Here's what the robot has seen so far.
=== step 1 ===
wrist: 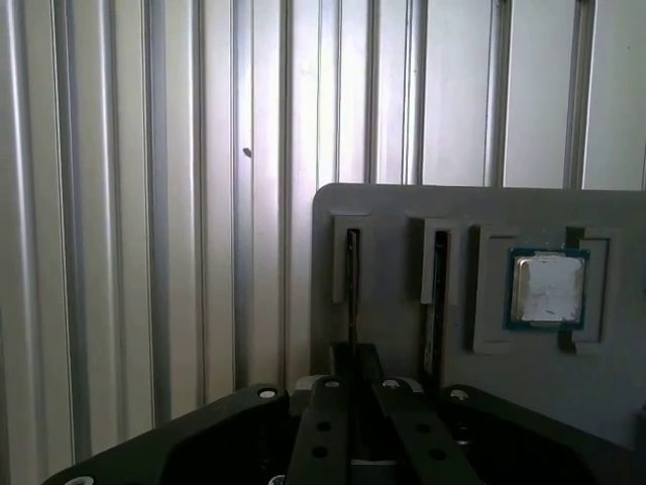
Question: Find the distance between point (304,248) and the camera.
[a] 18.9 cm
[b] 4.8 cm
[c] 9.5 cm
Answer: [a] 18.9 cm

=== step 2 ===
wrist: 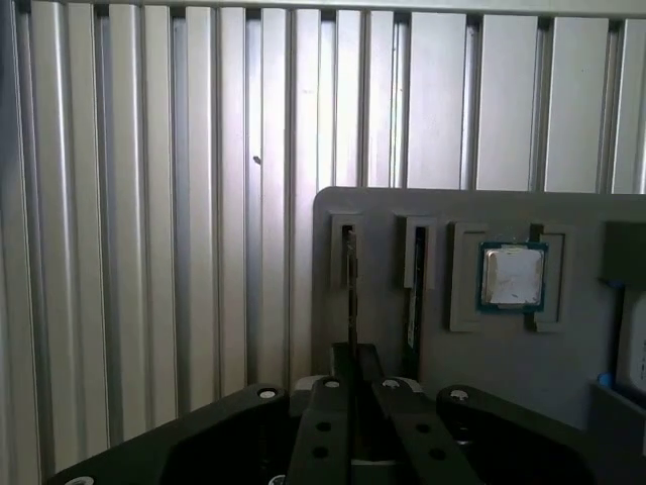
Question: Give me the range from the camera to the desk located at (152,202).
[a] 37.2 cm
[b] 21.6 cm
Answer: [b] 21.6 cm

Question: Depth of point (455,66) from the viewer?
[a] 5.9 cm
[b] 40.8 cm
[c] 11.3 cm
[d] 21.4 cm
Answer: [d] 21.4 cm

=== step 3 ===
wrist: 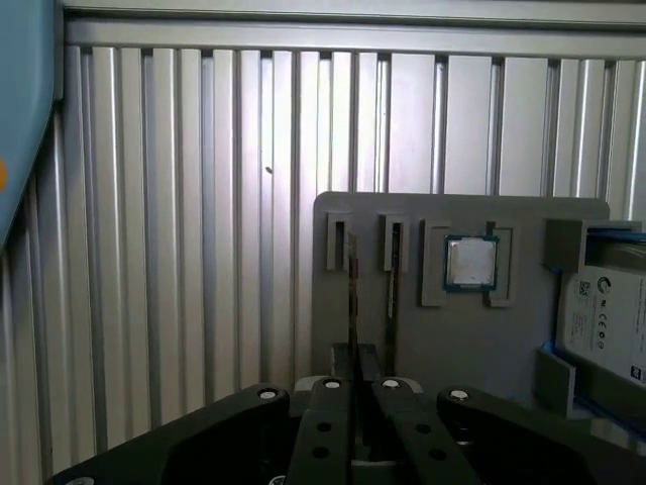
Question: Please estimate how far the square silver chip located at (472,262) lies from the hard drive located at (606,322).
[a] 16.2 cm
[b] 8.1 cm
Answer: [b] 8.1 cm

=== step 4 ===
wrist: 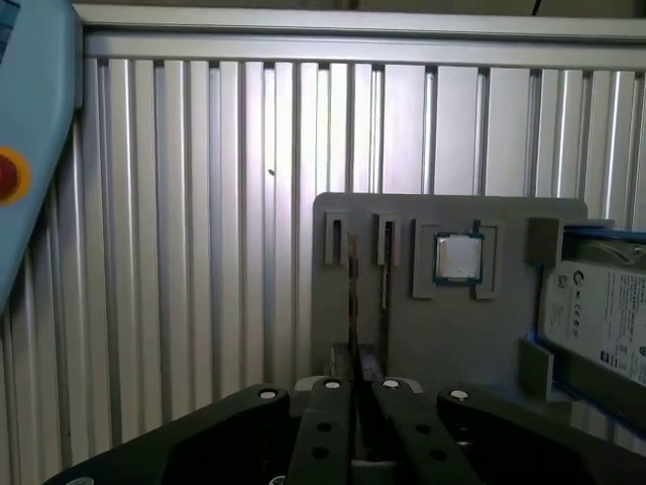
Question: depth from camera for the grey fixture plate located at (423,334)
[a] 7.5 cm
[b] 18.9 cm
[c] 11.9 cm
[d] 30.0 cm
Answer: [d] 30.0 cm

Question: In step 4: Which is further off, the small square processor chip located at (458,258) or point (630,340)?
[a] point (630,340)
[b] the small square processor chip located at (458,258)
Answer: [b] the small square processor chip located at (458,258)

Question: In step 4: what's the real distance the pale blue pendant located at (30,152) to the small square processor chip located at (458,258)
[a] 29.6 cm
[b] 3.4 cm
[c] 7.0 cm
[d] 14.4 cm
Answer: [a] 29.6 cm

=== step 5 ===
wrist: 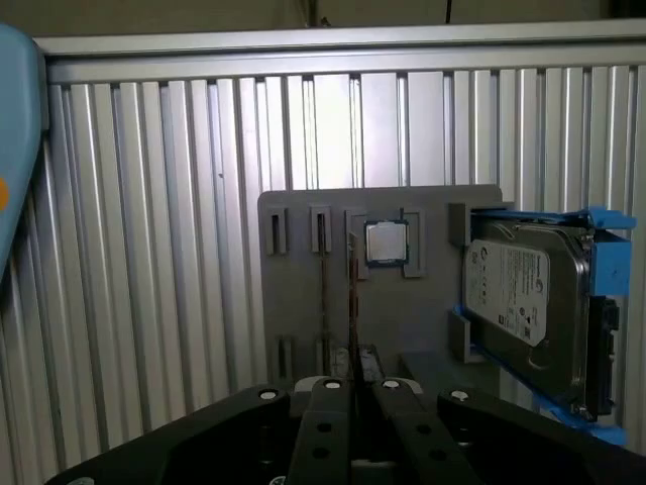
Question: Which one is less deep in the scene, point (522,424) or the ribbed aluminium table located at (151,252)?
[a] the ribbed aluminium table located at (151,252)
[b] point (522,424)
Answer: [b] point (522,424)

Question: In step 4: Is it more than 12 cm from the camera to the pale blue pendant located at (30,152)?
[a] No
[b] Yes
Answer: [b] Yes

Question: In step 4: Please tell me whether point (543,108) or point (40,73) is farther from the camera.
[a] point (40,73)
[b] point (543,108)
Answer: [b] point (543,108)

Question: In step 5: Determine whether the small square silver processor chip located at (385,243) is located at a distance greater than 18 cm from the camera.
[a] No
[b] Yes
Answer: [b] Yes

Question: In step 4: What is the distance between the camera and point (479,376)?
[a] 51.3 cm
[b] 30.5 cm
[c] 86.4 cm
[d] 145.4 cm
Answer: [b] 30.5 cm

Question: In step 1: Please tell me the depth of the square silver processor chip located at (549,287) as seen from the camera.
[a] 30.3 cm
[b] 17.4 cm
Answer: [b] 17.4 cm

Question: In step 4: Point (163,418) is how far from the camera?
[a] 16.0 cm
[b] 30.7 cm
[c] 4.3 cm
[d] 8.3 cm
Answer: [b] 30.7 cm

